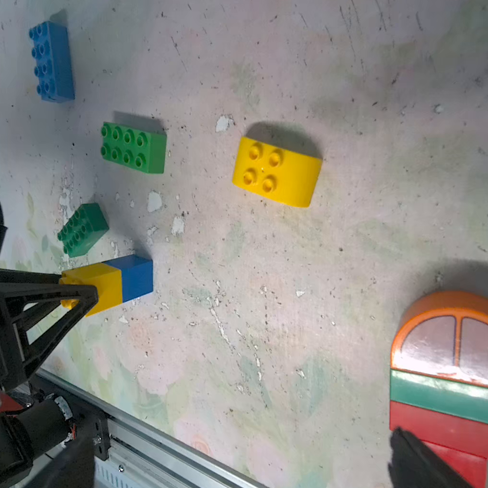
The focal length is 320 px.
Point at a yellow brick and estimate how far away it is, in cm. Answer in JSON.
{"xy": [276, 174], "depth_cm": 21.8}
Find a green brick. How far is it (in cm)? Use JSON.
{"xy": [132, 148], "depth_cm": 28.7}
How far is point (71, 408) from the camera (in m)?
0.471
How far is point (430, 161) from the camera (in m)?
0.185
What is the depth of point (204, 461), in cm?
34.6
